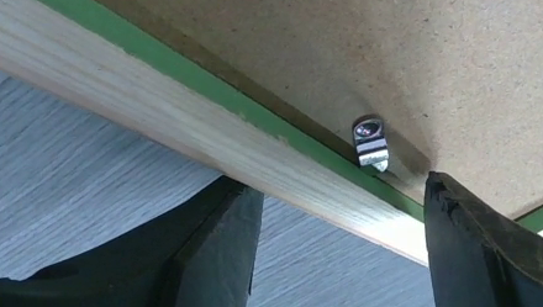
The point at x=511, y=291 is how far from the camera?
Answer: About 0.067 m.
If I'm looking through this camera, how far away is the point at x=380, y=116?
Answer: About 0.138 m.
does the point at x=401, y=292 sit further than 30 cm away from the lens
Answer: No.
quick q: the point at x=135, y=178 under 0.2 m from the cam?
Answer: Yes.
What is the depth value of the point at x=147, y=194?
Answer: About 0.152 m.
